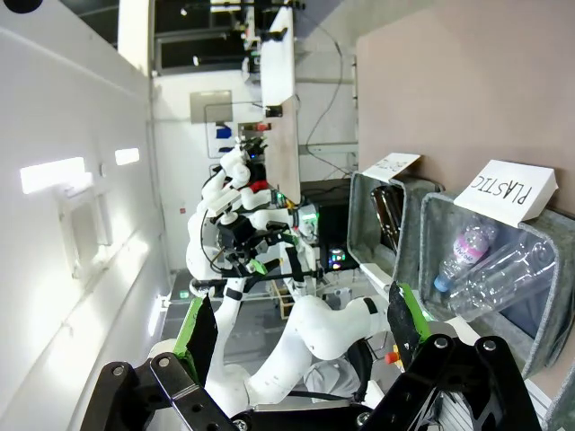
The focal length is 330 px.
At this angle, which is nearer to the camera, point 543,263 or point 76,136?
point 543,263

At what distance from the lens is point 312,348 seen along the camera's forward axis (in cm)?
80.0

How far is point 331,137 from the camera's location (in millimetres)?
2788

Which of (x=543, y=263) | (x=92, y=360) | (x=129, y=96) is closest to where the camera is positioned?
(x=543, y=263)

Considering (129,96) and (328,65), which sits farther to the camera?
(129,96)

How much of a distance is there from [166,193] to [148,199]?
711 mm

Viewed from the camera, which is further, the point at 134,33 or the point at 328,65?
the point at 134,33

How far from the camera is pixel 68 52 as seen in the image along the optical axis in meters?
2.094

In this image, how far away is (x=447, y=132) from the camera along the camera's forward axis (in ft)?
1.820

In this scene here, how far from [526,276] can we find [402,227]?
24.8 cm

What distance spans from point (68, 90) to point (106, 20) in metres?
2.919

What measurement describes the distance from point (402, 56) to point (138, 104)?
480.9 centimetres

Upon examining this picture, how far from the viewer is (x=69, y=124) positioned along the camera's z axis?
2.268m

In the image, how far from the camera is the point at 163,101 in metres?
5.118

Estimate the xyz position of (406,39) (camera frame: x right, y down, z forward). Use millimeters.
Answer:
(266, -406, 622)

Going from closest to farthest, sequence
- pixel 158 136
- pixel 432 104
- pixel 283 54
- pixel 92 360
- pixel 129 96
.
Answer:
pixel 432 104, pixel 283 54, pixel 92 360, pixel 129 96, pixel 158 136

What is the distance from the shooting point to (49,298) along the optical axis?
1.778 m

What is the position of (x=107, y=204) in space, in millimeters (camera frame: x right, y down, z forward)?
(-1794, -168, 2920)

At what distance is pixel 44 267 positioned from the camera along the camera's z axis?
5.824 feet

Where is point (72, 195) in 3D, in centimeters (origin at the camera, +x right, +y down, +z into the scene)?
(-178.1, -21.4, 229.7)

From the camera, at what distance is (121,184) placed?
3.596m

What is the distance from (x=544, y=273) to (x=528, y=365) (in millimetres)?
139

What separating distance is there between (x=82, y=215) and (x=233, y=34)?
159.04 inches
